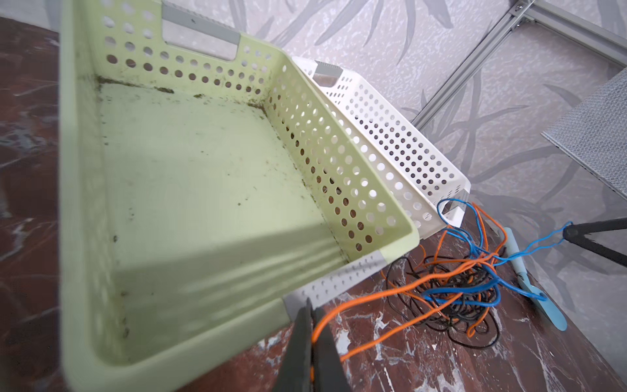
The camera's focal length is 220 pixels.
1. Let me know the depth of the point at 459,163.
0.669 m
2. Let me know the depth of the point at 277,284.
0.186 m
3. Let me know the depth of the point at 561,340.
0.380 m
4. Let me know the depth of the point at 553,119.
0.520 m
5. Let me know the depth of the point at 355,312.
0.212 m
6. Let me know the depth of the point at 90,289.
0.072 m
